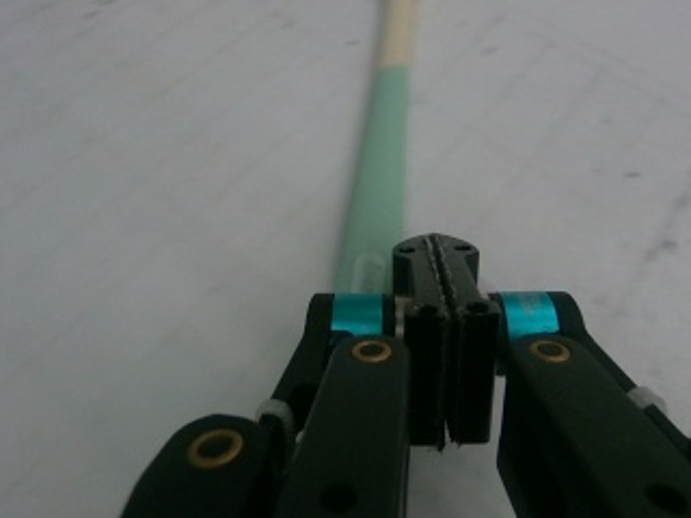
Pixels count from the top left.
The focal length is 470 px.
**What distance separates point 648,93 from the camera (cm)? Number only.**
14.0

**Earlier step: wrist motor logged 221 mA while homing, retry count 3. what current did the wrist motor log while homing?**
221 mA

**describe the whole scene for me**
A black gripper with teal bands and brass-coloured rings at its joints reaches in from the bottom of the frame. Behind it, a long object that's mostly pale green with a beige far section runs up to the top edge. The surface underneath is whitish with faint lines and a few dark marks.

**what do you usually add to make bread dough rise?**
Yeast

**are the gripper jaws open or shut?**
Shut

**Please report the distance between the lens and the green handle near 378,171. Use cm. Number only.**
12.9

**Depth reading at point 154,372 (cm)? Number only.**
10.8

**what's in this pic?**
A black gripper over a pale surface, with a long green and beige stick-like object lying beyond it.

